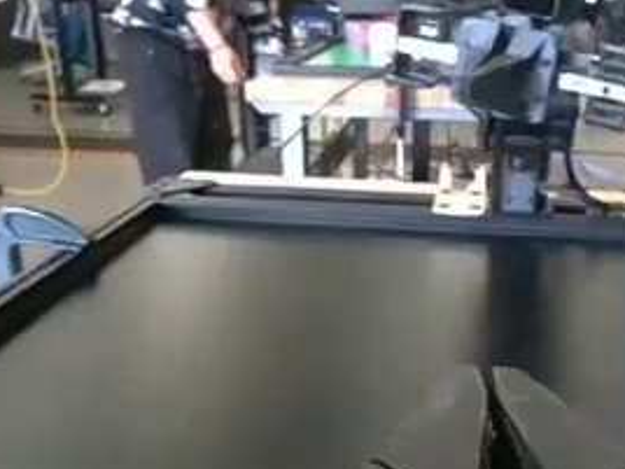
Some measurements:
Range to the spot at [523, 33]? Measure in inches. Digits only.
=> 19.1
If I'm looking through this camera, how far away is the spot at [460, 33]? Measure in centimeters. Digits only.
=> 52.1
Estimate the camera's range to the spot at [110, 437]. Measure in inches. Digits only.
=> 16.3
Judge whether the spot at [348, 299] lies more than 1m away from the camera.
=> nope
